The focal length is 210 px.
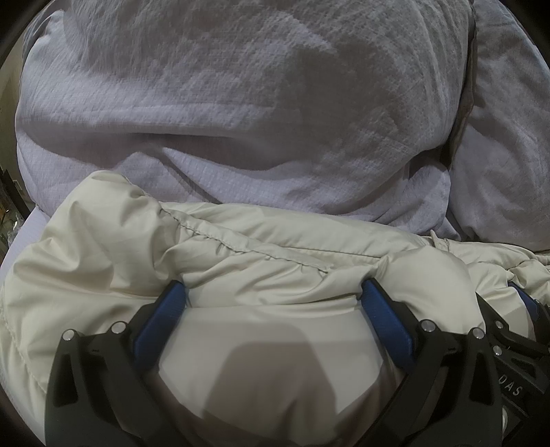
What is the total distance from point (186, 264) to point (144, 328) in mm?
47

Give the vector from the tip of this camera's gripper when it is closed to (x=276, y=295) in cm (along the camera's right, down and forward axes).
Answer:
(0.2, 0.2, -2.4)

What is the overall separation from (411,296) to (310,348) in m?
0.062

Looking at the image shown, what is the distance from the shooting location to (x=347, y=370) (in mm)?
78

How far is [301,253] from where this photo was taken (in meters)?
0.112

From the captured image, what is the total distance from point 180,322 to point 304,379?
0.224ft

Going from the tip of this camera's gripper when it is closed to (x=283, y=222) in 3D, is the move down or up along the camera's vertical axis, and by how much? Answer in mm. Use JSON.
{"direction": "up", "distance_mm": 36}

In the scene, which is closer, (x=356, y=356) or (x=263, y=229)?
(x=356, y=356)

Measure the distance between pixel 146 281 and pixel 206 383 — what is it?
2.44 inches

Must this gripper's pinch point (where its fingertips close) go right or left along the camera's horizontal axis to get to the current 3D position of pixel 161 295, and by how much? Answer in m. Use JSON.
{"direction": "left", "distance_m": 0.054}

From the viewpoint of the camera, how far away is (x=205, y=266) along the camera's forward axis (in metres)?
0.109

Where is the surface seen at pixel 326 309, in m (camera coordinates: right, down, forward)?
(0.029, 0.046, 0.107)

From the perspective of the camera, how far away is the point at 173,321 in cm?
9.0

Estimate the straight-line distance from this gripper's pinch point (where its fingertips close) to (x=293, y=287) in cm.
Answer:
2.6

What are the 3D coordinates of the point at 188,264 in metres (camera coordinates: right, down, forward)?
(-0.047, 0.022, 0.107)

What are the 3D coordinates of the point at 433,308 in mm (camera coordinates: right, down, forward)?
(83, 44, 81)

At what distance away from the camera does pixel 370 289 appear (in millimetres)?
100

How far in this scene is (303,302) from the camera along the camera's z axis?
107mm

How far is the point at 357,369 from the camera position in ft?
0.256

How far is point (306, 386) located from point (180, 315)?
0.073 metres

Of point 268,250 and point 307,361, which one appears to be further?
point 268,250

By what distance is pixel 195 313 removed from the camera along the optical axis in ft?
0.335

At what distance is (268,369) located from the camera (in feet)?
0.265

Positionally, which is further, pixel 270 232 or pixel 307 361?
pixel 270 232
